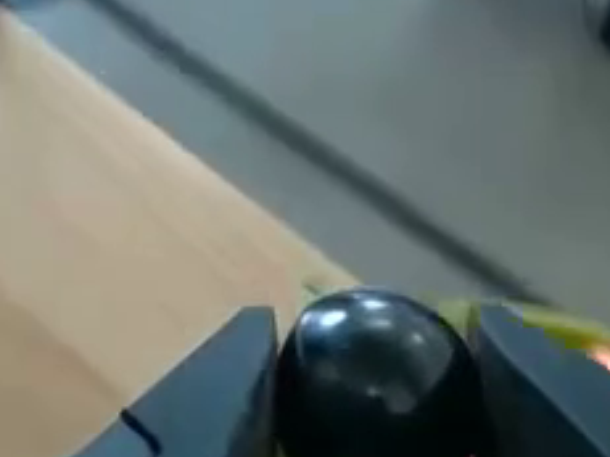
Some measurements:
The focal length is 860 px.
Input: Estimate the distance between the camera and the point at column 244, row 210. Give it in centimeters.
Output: About 30.6 centimetres.
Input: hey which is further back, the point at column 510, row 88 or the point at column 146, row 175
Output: The point at column 510, row 88.
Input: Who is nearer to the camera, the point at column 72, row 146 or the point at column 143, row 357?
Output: The point at column 143, row 357.
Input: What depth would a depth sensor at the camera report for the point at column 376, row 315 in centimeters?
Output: About 9.3 centimetres.
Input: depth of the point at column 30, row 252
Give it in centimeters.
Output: About 26.9 centimetres.
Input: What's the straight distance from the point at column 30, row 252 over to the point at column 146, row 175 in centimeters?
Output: About 5.3 centimetres.
